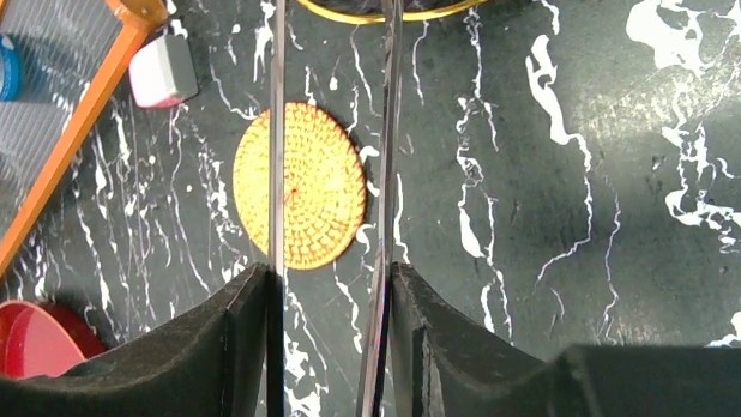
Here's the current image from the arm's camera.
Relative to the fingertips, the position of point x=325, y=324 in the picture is lower.
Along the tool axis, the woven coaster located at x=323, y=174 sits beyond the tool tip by 14.3cm.
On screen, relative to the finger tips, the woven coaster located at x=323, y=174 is higher.
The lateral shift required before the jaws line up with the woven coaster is 1.0cm left.
